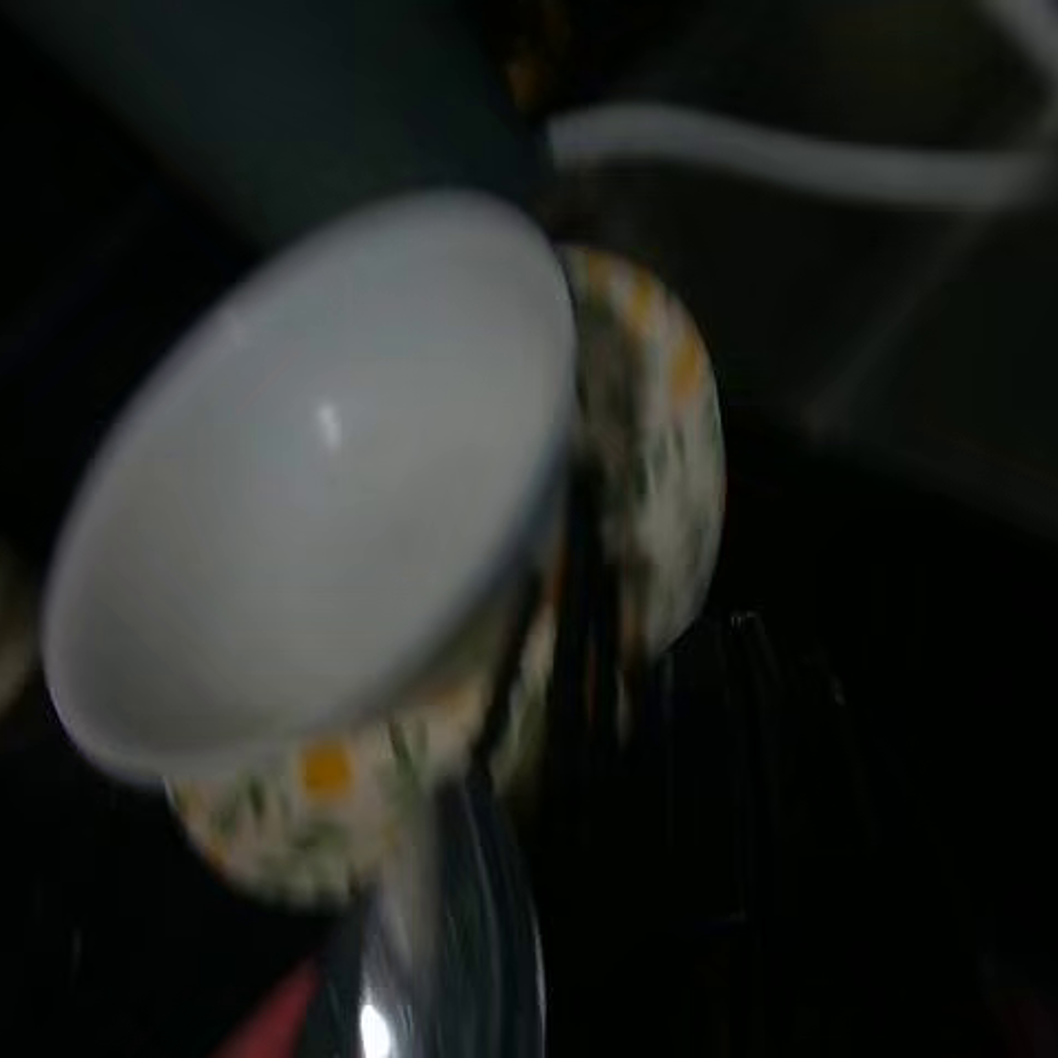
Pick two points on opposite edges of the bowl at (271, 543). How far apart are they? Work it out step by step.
Actual size: about 15.5 cm
Opposite edges: (88, 754), (541, 233)
Size in pixels = sqrt((541 - 88)^2 + (754 - 233)^2) = 690 px
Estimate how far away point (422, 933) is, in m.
0.14
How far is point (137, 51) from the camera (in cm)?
25.0
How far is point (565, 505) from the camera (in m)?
0.20
